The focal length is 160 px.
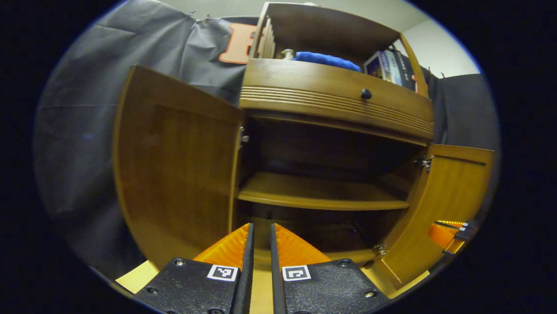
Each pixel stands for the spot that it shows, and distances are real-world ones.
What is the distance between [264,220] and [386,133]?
0.655 metres

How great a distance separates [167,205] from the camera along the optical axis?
143mm

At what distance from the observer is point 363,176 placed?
0.651m

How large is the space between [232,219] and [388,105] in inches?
20.31

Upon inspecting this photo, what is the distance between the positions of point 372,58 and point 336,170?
1.937ft

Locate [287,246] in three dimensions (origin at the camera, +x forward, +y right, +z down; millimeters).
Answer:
(94, 8, 71)

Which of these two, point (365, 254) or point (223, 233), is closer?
point (223, 233)

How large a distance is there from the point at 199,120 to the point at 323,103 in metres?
0.242

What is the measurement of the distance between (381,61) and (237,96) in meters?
0.663

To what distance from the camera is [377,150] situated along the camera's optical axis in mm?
608

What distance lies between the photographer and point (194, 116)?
0.551 ft

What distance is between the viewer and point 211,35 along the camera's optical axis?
0.579 meters

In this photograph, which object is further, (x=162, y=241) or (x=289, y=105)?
(x=289, y=105)

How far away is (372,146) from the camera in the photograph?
2.018 feet

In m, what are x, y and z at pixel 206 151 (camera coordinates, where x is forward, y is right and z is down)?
(0.217, -0.107, -0.009)

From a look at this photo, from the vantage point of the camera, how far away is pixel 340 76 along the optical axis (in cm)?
29.3

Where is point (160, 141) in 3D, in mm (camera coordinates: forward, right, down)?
(122, -113, -16)

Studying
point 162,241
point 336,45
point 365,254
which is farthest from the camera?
point 336,45

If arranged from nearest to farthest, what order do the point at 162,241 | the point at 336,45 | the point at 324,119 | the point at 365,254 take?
the point at 162,241, the point at 324,119, the point at 365,254, the point at 336,45

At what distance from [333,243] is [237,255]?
63.6 cm

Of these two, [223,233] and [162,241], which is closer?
[162,241]

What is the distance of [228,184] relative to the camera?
334 mm

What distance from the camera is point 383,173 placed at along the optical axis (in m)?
0.536
